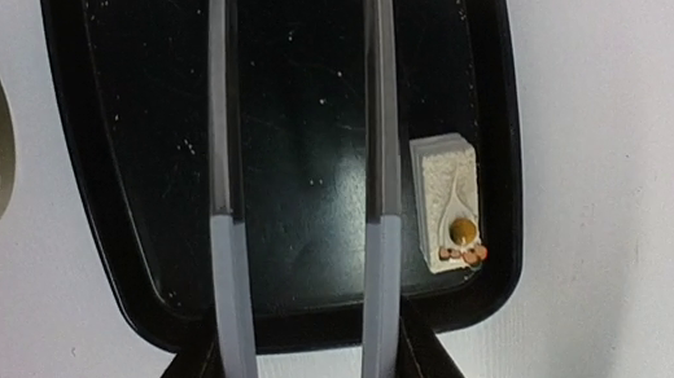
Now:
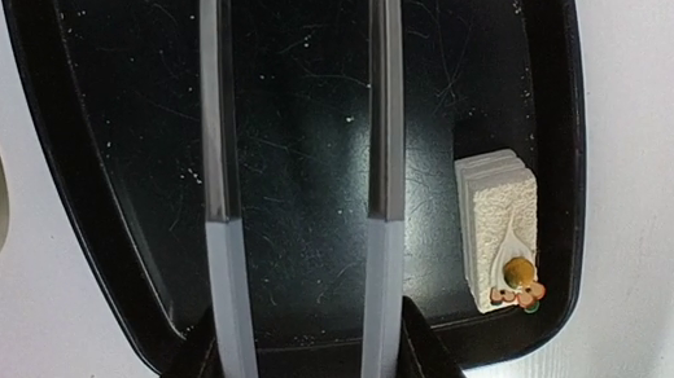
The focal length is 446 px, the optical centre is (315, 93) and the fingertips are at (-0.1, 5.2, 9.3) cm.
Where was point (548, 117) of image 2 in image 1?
[490, 108]
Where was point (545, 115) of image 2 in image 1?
[486, 106]
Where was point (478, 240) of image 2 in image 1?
[427, 201]
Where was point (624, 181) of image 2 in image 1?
[561, 170]
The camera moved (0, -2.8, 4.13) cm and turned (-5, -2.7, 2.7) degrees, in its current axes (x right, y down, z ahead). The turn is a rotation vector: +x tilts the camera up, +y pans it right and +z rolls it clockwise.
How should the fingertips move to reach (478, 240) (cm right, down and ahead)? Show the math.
In image 1: (427, 201)
Lens distortion: too large to triangulate
Depth ≈ 16.6 cm
Right of the camera ≈ 6.6 cm
Down from the camera ≈ 5.9 cm
From the fingertips = (right, down, depth) - fingertips = (6.6, 5.9, 16.6) - (-0.1, 5.2, 9.3) = (6.7, 0.7, 7.3) cm
Between the fingers? no
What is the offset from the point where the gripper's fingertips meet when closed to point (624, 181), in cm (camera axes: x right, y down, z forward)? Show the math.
In image 1: (561, 170)
Lens distortion: too large to triangulate
Depth ≈ 18.8 cm
Right of the camera ≈ 15.8 cm
Down from the camera ≈ 4.5 cm
From the fingertips = (right, down, depth) - fingertips = (15.8, 4.5, 18.8) - (-0.1, 5.2, 9.3) = (15.9, -0.7, 9.5) cm
Between the fingers? no
